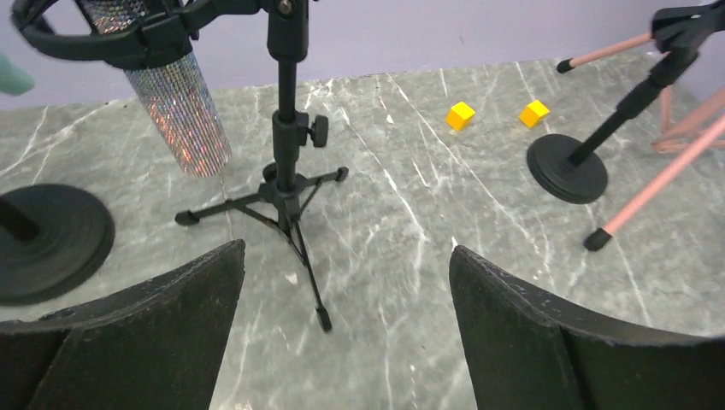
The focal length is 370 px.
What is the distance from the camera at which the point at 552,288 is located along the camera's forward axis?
1.301 ft

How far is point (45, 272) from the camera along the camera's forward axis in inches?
11.84

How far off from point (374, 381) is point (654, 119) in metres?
0.631

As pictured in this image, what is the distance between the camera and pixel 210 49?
0.425 meters

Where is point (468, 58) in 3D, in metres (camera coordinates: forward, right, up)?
(0.582, 0.170, 0.236)

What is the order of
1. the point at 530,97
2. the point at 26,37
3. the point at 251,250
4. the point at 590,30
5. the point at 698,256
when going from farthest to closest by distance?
the point at 590,30
the point at 530,97
the point at 698,256
the point at 251,250
the point at 26,37

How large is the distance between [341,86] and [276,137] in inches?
11.53

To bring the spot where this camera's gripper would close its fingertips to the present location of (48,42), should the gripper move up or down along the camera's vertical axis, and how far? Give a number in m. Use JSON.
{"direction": "up", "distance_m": 0.087}

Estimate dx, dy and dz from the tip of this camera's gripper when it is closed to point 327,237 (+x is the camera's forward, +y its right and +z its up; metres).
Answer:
(0.232, -0.029, -0.014)

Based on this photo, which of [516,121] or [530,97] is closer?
[516,121]

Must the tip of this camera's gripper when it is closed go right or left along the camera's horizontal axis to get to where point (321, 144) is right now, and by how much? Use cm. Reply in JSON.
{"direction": "left", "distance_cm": 2.1}

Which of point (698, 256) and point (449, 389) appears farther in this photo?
point (698, 256)

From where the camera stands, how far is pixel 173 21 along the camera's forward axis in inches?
6.49

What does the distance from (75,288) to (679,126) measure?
700 mm

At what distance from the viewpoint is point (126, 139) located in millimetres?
403

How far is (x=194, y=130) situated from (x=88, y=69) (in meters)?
0.271

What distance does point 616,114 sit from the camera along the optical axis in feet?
1.352

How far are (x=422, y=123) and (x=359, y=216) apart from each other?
0.179 m

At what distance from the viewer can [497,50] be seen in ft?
1.943

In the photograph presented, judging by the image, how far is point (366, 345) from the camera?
0.331 m

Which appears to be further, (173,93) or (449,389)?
(449,389)

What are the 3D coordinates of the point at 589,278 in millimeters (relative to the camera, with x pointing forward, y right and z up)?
(412, 256, -81)

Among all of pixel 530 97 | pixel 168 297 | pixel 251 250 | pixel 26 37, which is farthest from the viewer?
pixel 530 97

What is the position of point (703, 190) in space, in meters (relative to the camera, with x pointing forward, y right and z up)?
(0.531, 0.497, 0.025)

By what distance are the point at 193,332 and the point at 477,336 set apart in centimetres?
8.4

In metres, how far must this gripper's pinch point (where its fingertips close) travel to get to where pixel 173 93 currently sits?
0.142

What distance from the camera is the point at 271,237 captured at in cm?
37.1
